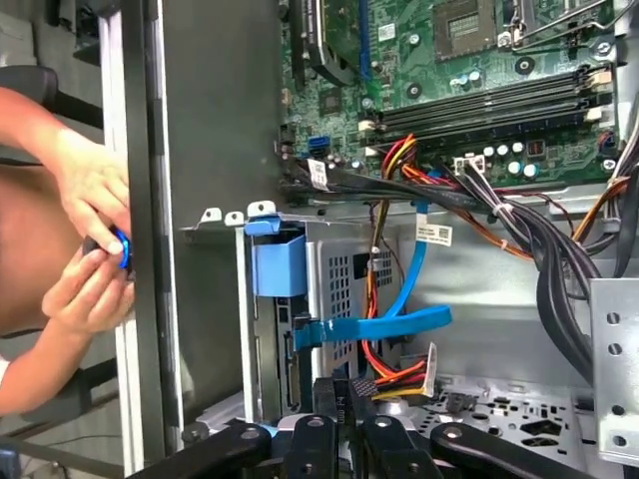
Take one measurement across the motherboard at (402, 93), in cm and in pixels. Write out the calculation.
Actual span: about 24.3 cm
Edges: (282, 93), (613, 93)
Span in pixels = 613 - 282 = 331 px
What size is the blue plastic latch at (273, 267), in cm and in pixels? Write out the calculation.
Actual span: about 2.7 cm
Edges: (253, 268), (306, 266)
Span in pixels = sqrt((306 - 253)^2 + (268 - 266)^2) = 53 px
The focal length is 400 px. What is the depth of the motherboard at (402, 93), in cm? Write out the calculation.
Distance from the camera = focal length * actual span / span in pixels = 400 * 24.3 / 331 = 29.4 cm
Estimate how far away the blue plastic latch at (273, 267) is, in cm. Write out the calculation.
Distance from the camera = focal length * actual span / span in pixels = 400 * 2.7 / 53 = 20.4 cm
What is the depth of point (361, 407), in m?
0.13
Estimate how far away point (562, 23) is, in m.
0.25
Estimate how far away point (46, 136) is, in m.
0.50
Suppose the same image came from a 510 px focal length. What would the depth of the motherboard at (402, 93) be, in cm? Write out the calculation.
Distance from the camera = focal length * actual span / span in pixels = 510 * 24.3 / 331 = 37.4 cm
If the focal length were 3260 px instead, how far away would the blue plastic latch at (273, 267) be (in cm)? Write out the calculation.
Distance from the camera = focal length * actual span / span in pixels = 3260 * 2.7 / 53 = 166.1 cm
